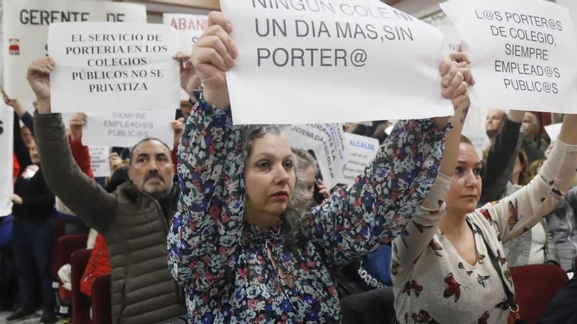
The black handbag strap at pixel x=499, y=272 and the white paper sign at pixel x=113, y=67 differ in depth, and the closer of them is the black handbag strap.
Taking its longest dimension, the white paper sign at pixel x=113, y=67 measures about 0.42 metres.
